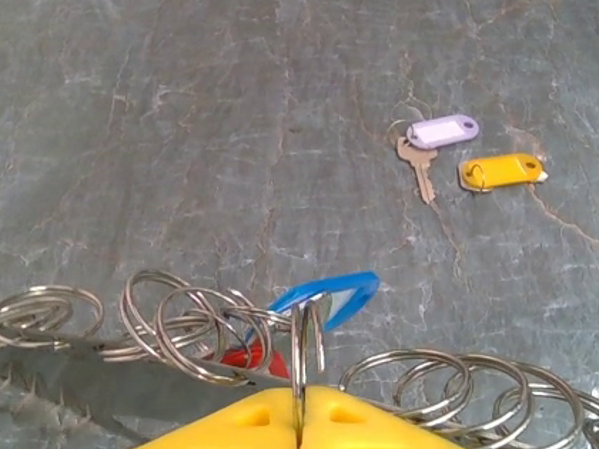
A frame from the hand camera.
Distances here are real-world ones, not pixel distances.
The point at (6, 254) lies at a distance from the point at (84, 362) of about 4 inches.
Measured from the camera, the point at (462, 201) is 13 inches away.
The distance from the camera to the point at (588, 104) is 15 inches.
